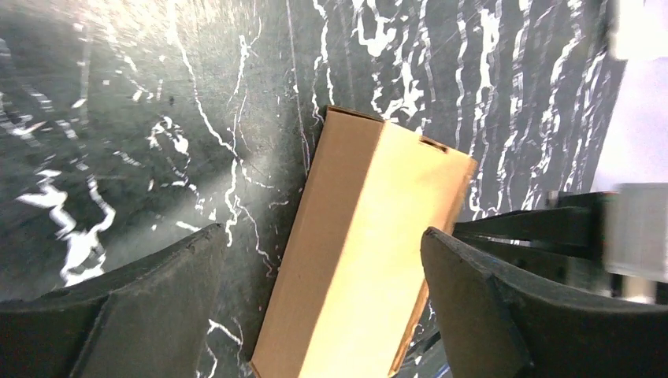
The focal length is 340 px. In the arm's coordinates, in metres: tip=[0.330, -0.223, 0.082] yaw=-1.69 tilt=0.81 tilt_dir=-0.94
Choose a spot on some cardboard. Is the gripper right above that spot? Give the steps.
Cardboard: at (388, 177)
Going straight down, the gripper lands at: (256, 191)
Offset right in the image ~ 0.053 m
Offset up in the image ~ 0.011 m
Image right, in the arm's axes = (cos(yaw), sin(yaw)) = (cos(-1.69), sin(-1.69)) = (-0.119, -0.993)
Image up, in the arm's axes = (-sin(yaw), cos(yaw)) = (0.993, -0.119)
Move = offset right * image right + offset up * image up = 0.053 * (-0.119, -0.993) + 0.011 * (0.993, -0.119) = (0.005, -0.054) m
New position = tip + move = (0.330, -0.223) + (0.005, -0.054) = (0.335, -0.277) m
Length of the move = sqrt(0.005**2 + (-0.054)**2) = 0.054 m
Lined up (within 0.02 m)? 0.054 >= 0.02, so no
